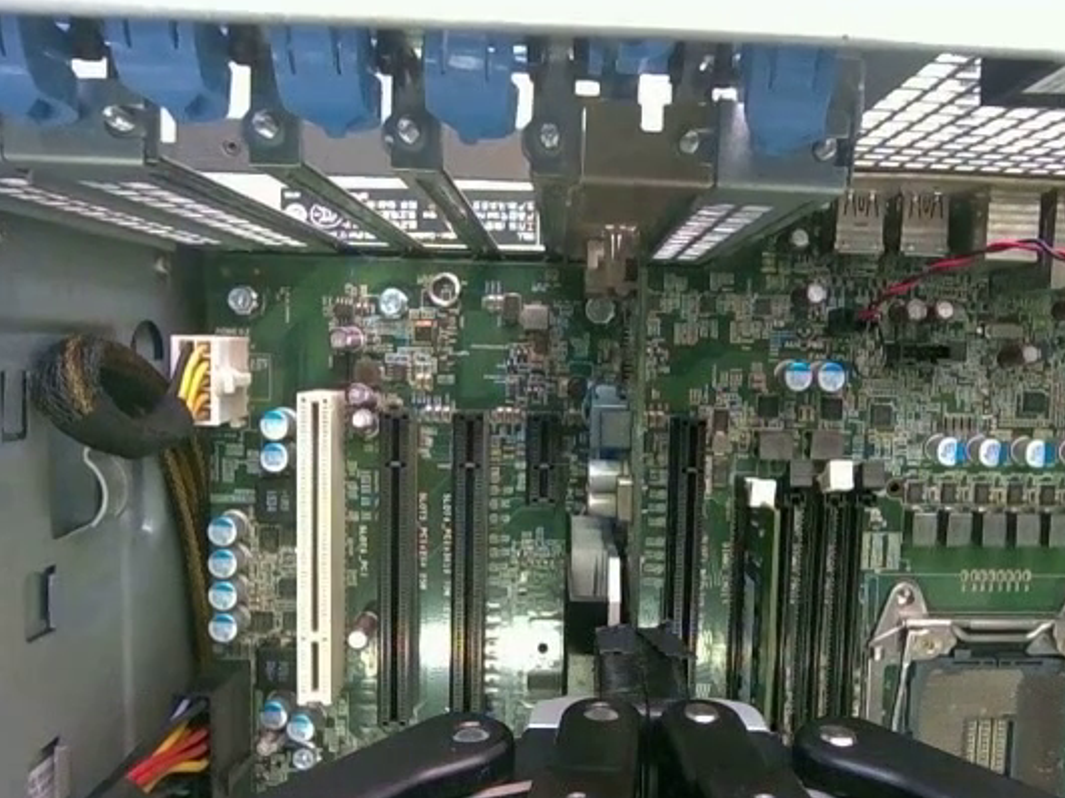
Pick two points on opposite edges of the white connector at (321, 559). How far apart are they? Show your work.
Real span ≈ 8.5 cm
Opposite edges: (320, 391), (322, 702)
Span in the image = √((322 − 320)² + (702 − 391)²) = 311 px
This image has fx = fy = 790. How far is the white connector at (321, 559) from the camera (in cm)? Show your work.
Depth = focal length × real span / span in the image = 790 × 8.5 / 311 = 21.6 cm
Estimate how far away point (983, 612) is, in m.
0.235
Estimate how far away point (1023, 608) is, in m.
0.236
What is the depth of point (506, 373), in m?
0.225
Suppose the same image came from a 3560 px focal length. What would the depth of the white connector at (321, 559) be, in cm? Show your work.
Depth = focal length × real span / span in the image = 3560 × 8.5 / 311 = 97.3 cm
